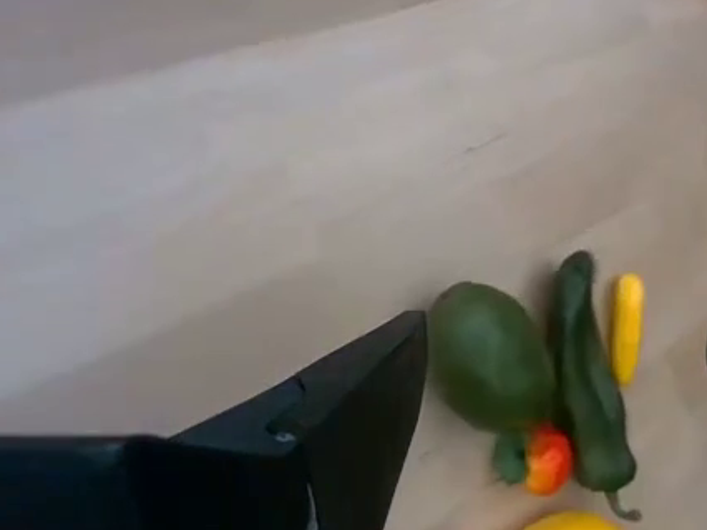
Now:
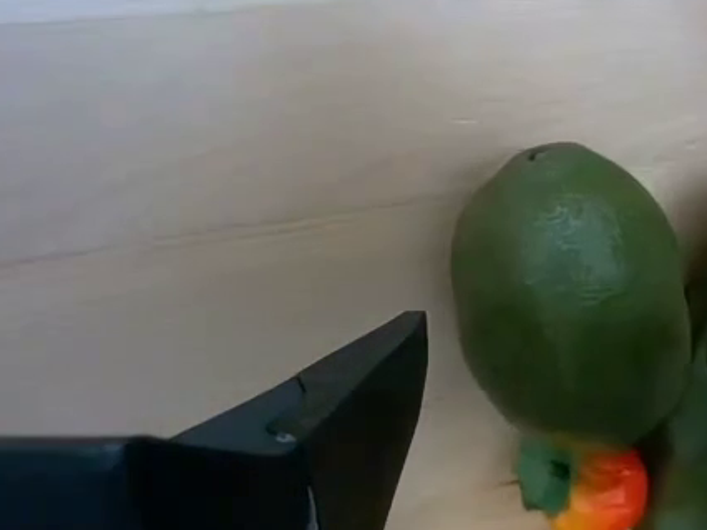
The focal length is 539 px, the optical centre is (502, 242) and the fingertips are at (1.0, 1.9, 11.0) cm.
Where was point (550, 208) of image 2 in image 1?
[460, 316]
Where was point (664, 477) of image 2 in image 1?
[576, 434]
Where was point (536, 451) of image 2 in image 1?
[504, 447]
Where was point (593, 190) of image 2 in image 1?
[476, 301]
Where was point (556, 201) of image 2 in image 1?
[462, 312]
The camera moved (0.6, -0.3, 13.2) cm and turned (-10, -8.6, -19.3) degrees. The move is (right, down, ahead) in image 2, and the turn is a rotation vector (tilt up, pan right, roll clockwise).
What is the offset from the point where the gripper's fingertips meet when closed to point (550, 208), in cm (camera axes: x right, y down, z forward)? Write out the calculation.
Match in image 1: (460, 316)
Lens distortion: small, but there's too little parallax to triangulate reliably
Estimated depth ≈ 11.0 cm
Right of the camera = (x − centre x) × depth / focal length = (550 − 502) × 11.0 / 539 = 1.0 cm
Down from the camera = (y − centre y) × depth / focal length = (208 − 242) × 11.0 / 539 = -0.7 cm
Offset = (right, down, depth) − fingertips = (1.0, -0.7, 11.0) − (1.0, 1.9, 11.0) = (0.0, -2.6, 0.0) cm
Between the fingers? no
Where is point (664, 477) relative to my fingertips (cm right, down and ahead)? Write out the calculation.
Match in image 1: (576, 434)
Lens distortion: small
Without the rotation = (576, 434) rotated by (10, 8.6, 19.3) degrees = (602, 364)
Shift in y = 364 − 477 = -113 px
Pixels from centre = 364 − 242 = 122 px
Depth = (focal length × move down − pixels from centre × move ahead) / shift = (539 × (-0.3) − 122 × 13.2) / (-113) = (-161.7 − 1610.4) / (-113) = -1772.1 / (-113) = 15.7 cm
Right of the camera = (x − centre x) × depth / focal length = (664 − 502) × 15.7 / 539 = 4.7 cm
Down from the camera = (y − centre y) × depth / focal length = (477 − 242) × 15.7 / 539 = 6.8 cm
Offset = (right, down, depth) − fingertips = (4.7, 6.8, 15.7) − (1.0, 1.9, 11.0) = (3.7, 4.9, 4.7) cm
Between the fingers? no
